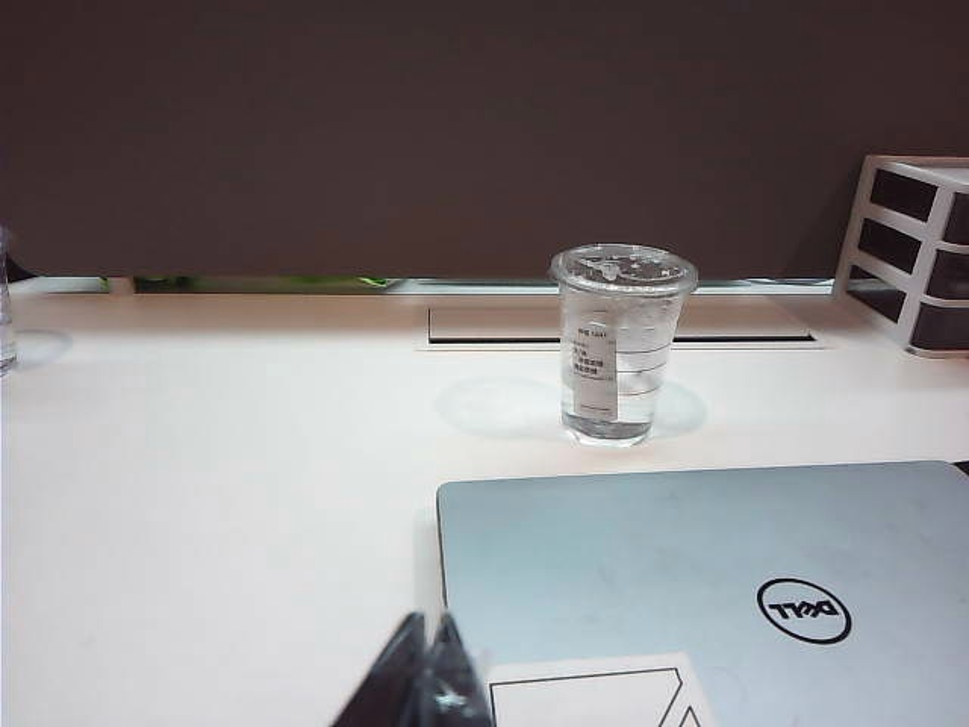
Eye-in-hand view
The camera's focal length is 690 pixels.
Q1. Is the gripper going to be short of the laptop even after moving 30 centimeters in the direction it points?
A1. no

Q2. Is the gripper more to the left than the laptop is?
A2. yes

